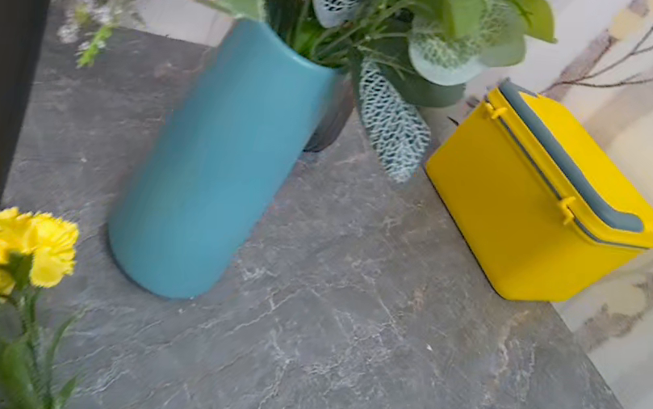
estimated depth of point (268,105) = 29.8 centimeters
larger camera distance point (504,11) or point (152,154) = Point (152,154)
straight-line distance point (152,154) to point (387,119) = 15.9 centimeters
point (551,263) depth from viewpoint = 66.2 centimeters
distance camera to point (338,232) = 58.1 centimeters
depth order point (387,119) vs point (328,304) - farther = Point (328,304)
